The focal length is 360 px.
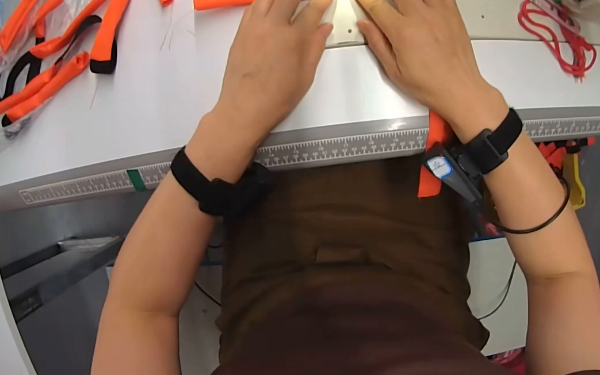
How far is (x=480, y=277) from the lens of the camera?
0.64 m

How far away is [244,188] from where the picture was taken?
33.8 cm

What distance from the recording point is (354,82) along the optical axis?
340mm

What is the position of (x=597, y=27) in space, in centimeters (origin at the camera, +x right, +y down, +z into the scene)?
(36.8, -20.7, 29.8)

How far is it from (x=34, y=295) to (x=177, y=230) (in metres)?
0.63

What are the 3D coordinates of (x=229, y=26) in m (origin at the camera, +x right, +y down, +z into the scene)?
(-0.077, -0.167, 0.341)

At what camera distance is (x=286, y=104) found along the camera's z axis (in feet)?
1.04

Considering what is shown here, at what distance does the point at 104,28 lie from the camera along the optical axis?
1.043ft

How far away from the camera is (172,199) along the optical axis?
1.004 ft

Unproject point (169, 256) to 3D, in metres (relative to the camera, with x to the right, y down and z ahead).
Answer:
(-0.116, 0.061, 0.297)

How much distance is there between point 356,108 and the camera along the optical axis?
0.35m

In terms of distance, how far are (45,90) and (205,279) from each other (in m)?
0.46

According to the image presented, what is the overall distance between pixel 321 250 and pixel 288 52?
30.5cm

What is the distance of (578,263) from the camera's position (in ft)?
0.87

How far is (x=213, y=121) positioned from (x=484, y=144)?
24.5cm

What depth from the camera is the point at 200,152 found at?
30.7cm
